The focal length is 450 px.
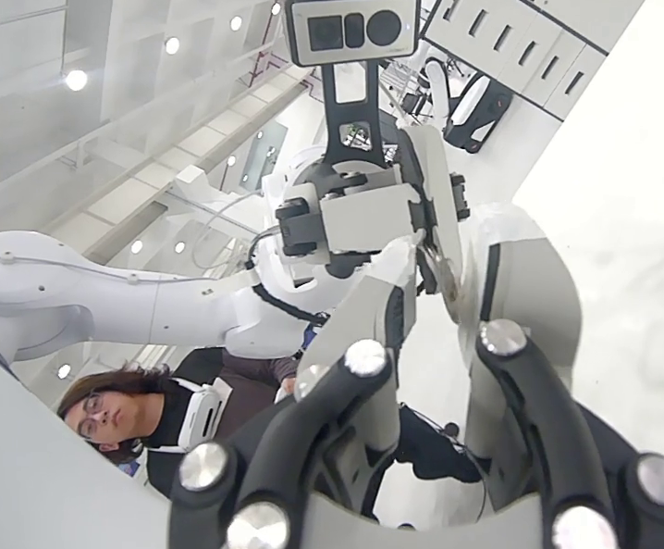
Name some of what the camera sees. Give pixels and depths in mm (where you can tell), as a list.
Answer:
- pale cabinet [524,20]: 1926 mm
- key [443,258]

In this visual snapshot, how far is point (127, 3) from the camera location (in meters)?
3.954

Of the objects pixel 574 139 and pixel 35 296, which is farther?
pixel 35 296

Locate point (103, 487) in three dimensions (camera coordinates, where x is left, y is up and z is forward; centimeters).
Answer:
(21.3, -20.0, 45.8)

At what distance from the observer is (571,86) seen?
2048 millimetres

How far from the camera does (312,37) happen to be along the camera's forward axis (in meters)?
0.206

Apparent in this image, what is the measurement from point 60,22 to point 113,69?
0.797 m

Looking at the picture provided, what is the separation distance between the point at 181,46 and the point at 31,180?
2087 millimetres

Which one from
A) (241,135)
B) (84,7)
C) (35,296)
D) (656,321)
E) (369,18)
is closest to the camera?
(369,18)

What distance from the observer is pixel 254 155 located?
6.326 metres

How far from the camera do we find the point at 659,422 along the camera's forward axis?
0.217 meters

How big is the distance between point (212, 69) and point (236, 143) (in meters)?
0.940

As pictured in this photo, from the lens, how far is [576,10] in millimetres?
1844

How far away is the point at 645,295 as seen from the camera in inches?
10.26

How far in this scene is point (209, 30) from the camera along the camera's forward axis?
516.7 cm

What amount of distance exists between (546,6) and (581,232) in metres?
2.118

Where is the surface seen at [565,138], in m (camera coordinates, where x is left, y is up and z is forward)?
(-0.277, 0.160, 0.472)

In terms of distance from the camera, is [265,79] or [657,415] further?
[265,79]
